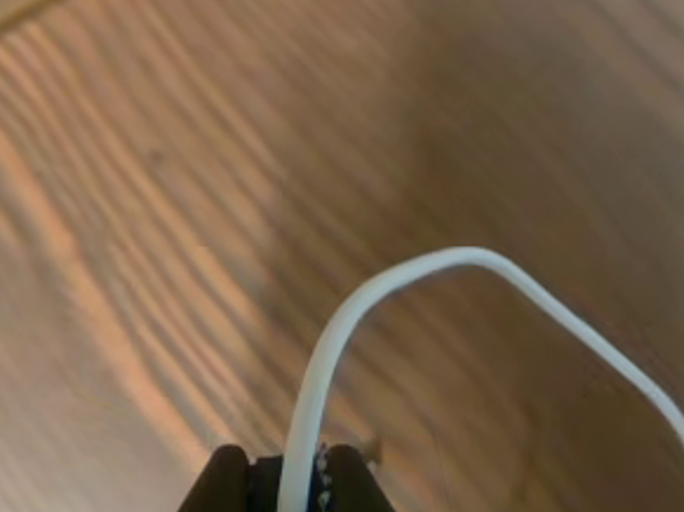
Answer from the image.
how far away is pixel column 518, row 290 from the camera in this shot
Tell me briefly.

From where the picture was taken, pixel column 518, row 290 is about 236 millimetres away.

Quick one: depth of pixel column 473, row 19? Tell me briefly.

The distance from the camera to pixel column 473, row 19 is 257 millimetres.

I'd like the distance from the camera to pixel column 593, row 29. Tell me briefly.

Looking through the camera, pixel column 593, row 29 is about 265 millimetres away.

